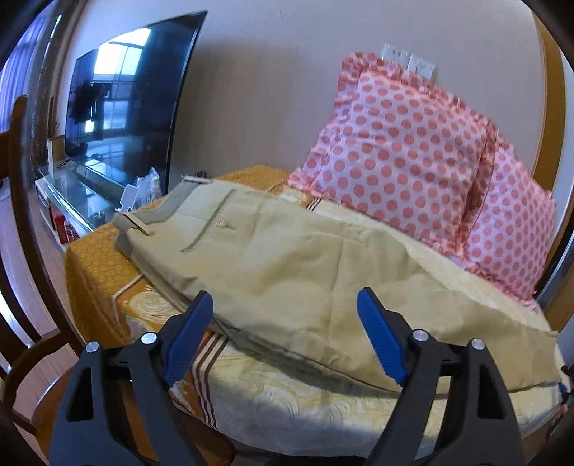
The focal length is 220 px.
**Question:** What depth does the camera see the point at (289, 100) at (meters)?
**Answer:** 0.603 m

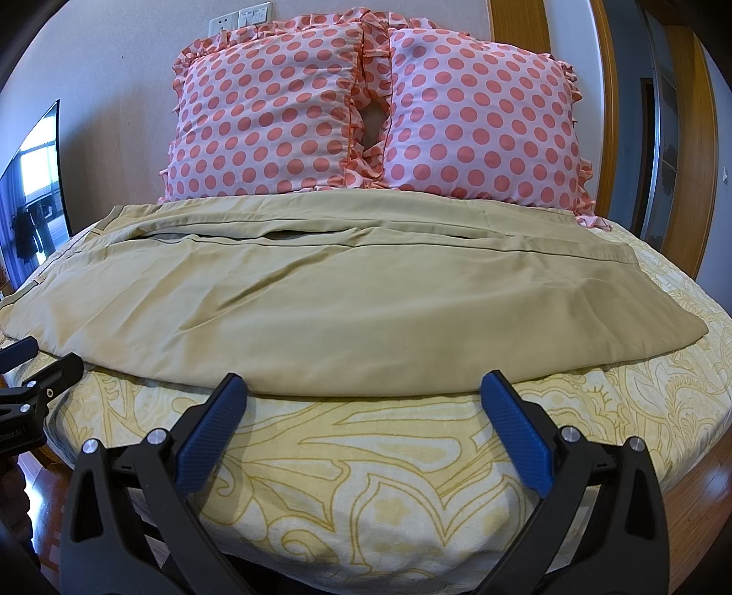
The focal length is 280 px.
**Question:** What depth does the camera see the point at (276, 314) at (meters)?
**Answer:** 0.158 m

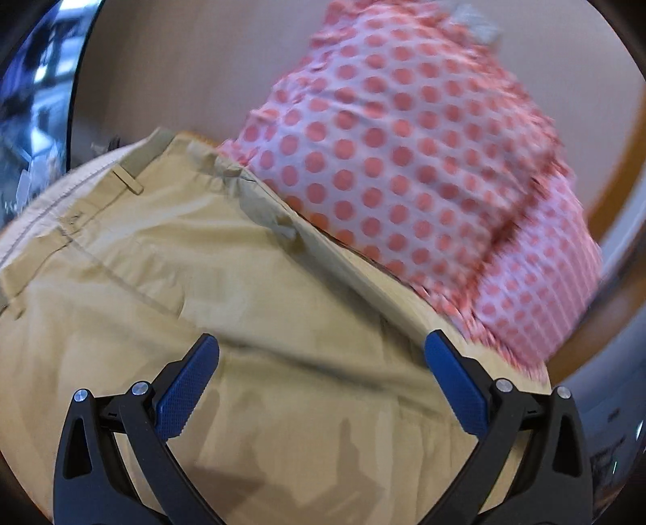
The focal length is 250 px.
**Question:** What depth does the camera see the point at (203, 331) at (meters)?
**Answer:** 0.159 m

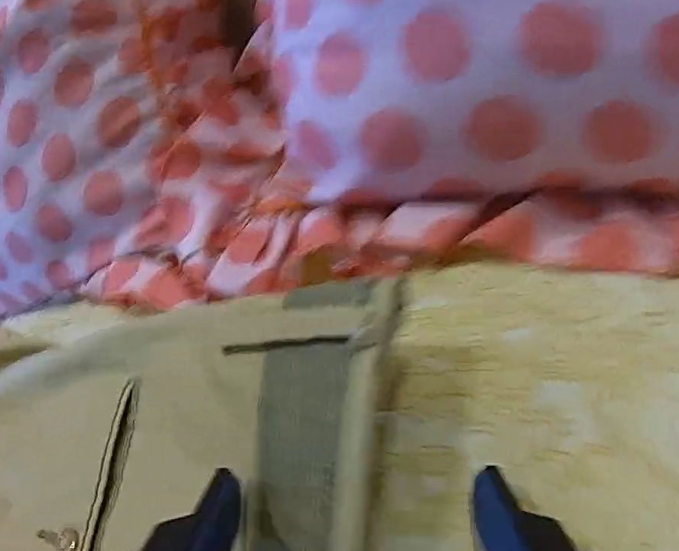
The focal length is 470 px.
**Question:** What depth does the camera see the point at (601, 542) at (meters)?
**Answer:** 0.095 m

